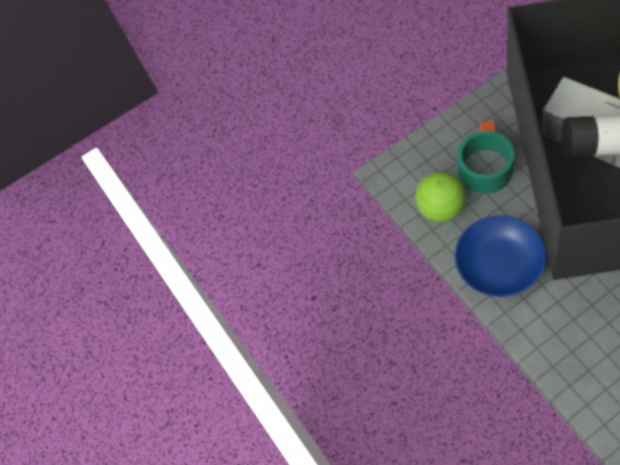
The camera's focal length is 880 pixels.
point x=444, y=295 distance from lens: 2.29 metres
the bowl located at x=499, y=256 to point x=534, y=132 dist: 0.20 metres
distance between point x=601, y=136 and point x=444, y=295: 1.09 metres
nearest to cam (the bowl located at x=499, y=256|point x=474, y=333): the bowl located at x=499, y=256
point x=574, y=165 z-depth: 1.40 metres
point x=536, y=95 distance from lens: 1.47 metres
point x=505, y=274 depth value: 1.33 metres
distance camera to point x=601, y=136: 1.25 metres
